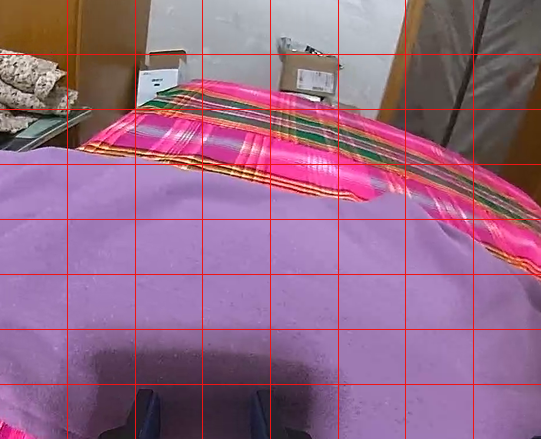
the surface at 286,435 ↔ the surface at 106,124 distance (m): 1.25
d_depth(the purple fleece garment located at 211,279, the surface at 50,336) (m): 0.05
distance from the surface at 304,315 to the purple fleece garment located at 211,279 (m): 0.04
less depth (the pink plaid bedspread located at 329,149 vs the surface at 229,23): pink plaid bedspread located at 329,149
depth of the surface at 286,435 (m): 0.08
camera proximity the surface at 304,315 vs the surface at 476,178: surface at 304,315
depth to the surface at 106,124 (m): 1.13
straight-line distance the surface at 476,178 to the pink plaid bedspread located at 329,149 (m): 0.34
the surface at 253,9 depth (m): 1.24
